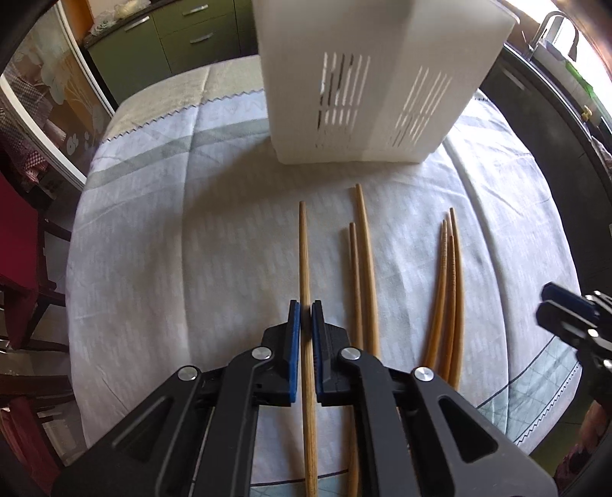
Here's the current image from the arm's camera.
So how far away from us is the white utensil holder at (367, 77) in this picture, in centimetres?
9.7 cm
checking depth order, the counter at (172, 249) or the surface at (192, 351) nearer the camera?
the surface at (192, 351)
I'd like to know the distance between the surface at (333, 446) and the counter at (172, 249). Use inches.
6.9 in
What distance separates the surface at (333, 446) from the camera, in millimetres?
113 mm
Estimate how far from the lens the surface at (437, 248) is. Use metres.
0.157 m
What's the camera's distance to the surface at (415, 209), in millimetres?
166 mm
